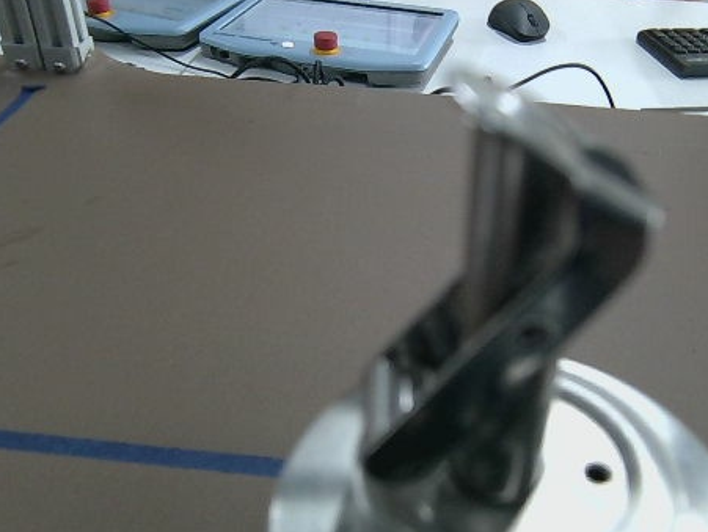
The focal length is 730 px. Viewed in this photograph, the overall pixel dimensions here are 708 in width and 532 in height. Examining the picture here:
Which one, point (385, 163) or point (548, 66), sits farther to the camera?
point (548, 66)

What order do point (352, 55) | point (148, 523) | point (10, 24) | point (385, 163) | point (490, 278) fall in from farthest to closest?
point (352, 55), point (10, 24), point (385, 163), point (148, 523), point (490, 278)

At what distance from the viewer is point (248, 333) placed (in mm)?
382

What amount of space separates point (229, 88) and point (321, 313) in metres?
0.307

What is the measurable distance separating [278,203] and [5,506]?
0.821 ft

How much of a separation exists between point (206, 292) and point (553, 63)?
0.702m

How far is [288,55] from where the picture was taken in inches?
34.78

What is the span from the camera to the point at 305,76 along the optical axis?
87.5cm

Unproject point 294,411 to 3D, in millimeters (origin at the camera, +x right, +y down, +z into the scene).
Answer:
(-28, 68, 338)

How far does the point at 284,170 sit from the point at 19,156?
18.6 cm

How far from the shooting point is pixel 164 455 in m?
0.318

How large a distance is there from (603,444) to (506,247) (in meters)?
0.059

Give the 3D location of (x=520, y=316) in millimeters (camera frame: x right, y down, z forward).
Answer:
(29, 9, 126)

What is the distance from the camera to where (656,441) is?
15.9cm

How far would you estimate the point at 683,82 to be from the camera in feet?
2.998

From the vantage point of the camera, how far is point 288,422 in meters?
0.333

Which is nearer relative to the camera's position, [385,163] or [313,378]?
[313,378]

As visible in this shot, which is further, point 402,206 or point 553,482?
point 402,206

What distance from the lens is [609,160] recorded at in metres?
0.123

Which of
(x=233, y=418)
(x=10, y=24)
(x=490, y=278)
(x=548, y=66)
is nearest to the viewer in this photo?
(x=490, y=278)

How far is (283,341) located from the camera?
377 mm

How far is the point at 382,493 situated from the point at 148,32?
0.905 metres

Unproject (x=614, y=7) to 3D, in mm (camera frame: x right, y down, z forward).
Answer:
(416, -414, 1153)
